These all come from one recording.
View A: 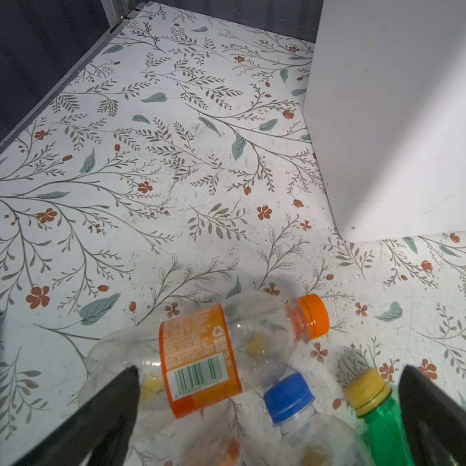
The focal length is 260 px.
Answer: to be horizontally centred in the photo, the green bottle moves left.
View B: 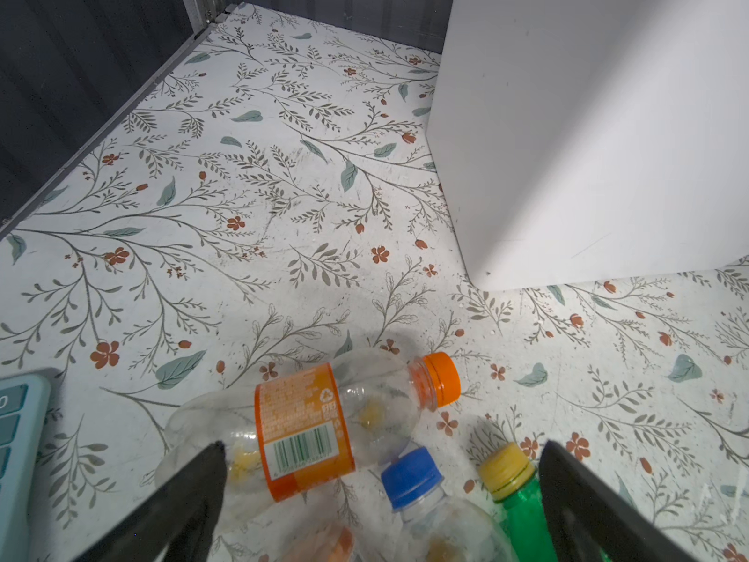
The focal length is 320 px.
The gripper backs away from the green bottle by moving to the left.
